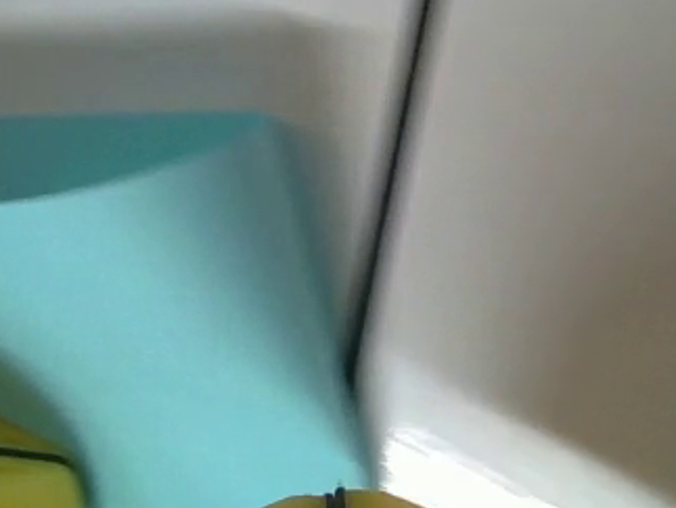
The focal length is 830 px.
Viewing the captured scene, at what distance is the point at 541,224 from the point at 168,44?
68 millimetres

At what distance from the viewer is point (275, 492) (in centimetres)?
13.5

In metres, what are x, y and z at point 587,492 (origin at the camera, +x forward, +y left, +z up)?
(0.106, -0.032, -0.030)

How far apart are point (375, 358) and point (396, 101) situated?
37 mm

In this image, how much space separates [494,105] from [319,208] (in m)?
0.031

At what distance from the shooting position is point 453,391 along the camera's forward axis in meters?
0.114

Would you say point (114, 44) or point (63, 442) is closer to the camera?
point (114, 44)

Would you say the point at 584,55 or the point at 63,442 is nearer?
the point at 584,55

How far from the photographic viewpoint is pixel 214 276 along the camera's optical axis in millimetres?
124

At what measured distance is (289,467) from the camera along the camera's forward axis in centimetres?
13.2

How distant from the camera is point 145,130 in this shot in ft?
0.454

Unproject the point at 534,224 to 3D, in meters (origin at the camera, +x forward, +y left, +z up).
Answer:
(0.104, -0.024, 0.004)

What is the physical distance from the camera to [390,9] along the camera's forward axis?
4.33 inches

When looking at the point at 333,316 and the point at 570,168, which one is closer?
the point at 570,168

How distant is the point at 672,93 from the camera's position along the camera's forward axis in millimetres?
93

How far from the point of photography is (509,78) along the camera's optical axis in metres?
0.103

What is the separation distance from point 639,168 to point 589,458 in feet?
0.121

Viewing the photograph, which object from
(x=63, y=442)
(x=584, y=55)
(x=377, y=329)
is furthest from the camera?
(x=63, y=442)

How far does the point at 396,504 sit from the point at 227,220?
5.3 centimetres

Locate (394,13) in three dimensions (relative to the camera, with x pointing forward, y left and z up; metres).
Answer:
(0.110, -0.007, 0.032)

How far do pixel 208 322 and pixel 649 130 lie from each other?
70 mm

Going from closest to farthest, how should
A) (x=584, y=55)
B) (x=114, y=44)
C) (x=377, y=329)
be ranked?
(x=584, y=55), (x=377, y=329), (x=114, y=44)

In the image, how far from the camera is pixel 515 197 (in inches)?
4.12
